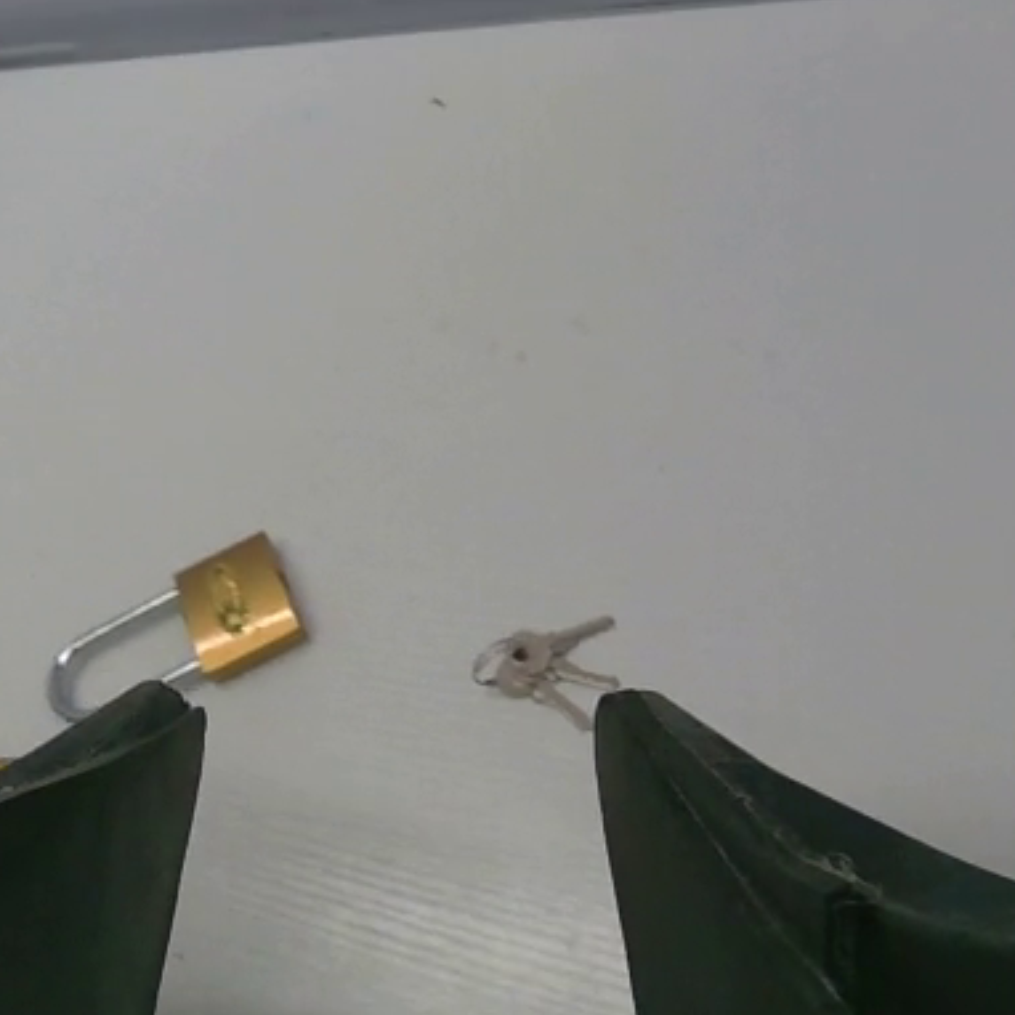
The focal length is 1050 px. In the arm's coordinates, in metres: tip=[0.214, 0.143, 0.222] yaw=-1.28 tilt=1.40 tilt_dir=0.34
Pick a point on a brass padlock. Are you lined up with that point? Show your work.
Brass padlock: at (232, 596)
Where the gripper would land if it went straight down: (593, 974)
Offset right in the picture ≈ -0.138 m
Offset up in the picture ≈ 0.155 m
Picture right, in the arm's axes = (cos(yaw), sin(yaw)) = (cos(-1.28), sin(-1.28)) = (0.287, -0.958)
Picture up, in the arm's axes = (-sin(yaw), cos(yaw)) = (0.958, 0.287)
Move = offset right × picture right + offset up × picture up = -0.138 × (0.287, -0.958) + 0.155 × (0.958, 0.287) = (0.109, 0.177) m
New position = tip + move = (0.214, 0.143) + (0.109, 0.177) = (0.323, 0.320) m
Length of the move = √(0.109² + 0.177²) = 0.208 m
Lined up (within 0.02 m)? 0.208 ≥ 0.02, so no
